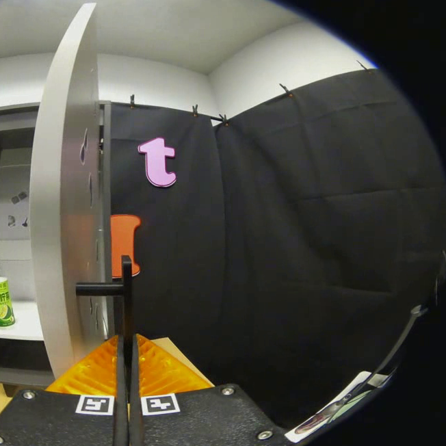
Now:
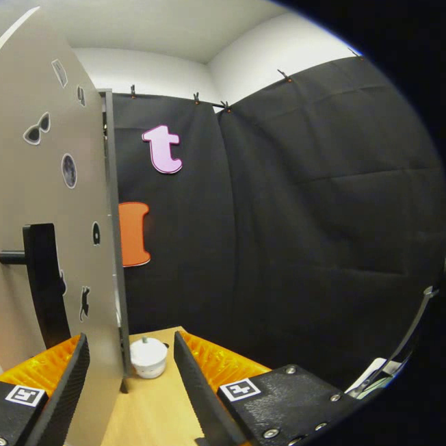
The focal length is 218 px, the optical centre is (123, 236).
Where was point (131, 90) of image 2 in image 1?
[130, 100]
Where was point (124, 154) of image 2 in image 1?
[118, 167]
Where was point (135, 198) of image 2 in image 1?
[128, 211]
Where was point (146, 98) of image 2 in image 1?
[145, 108]
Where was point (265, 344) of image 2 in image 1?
[248, 356]
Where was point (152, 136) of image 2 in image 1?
[148, 148]
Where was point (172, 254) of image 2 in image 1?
[162, 267]
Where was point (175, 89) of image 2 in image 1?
[174, 101]
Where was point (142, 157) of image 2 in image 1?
[137, 170]
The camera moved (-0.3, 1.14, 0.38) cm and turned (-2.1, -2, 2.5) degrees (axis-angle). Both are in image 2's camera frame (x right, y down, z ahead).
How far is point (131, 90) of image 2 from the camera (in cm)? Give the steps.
In image 1: (130, 100)
Lens distortion: too large to triangulate
Depth by eye ≈ 41.9 cm
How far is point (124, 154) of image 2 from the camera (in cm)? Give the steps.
In image 1: (118, 167)
Lens distortion: too large to triangulate
Depth by eye ≈ 41.9 cm
